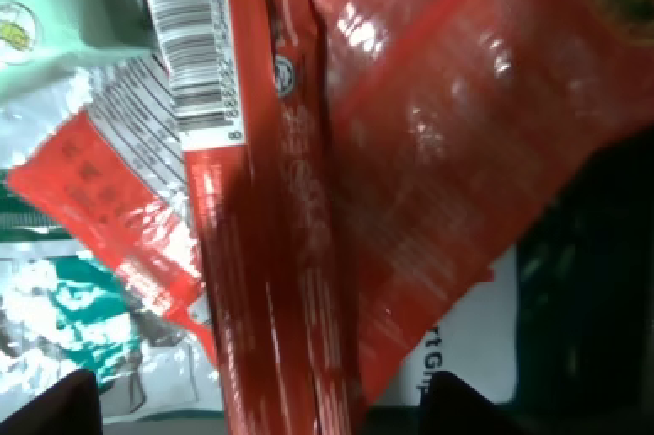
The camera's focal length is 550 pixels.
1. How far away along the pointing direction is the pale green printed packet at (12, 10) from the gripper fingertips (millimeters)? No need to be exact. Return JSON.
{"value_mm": 51}
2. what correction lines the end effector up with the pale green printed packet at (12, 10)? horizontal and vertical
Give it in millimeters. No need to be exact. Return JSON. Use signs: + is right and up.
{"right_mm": -51, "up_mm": 59}
